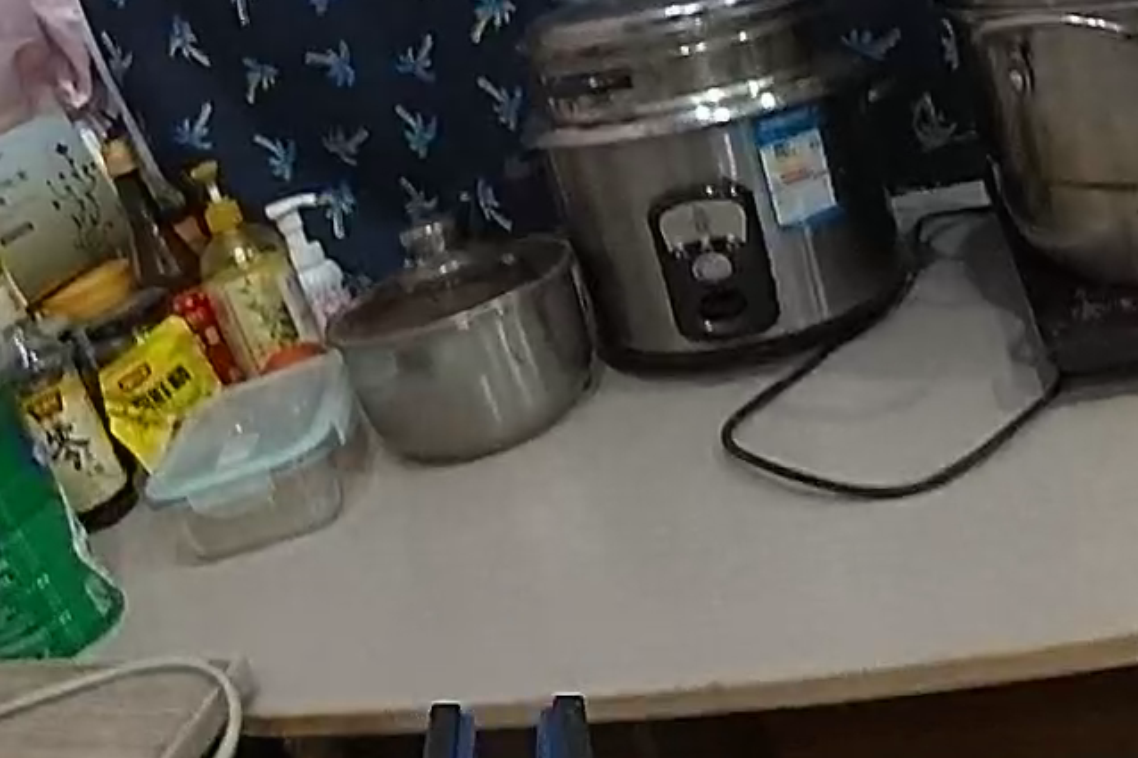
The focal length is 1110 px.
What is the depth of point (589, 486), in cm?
68.4
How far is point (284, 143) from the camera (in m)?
1.099
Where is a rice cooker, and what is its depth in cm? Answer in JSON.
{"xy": [696, 134], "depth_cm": 66.9}
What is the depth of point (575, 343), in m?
0.775
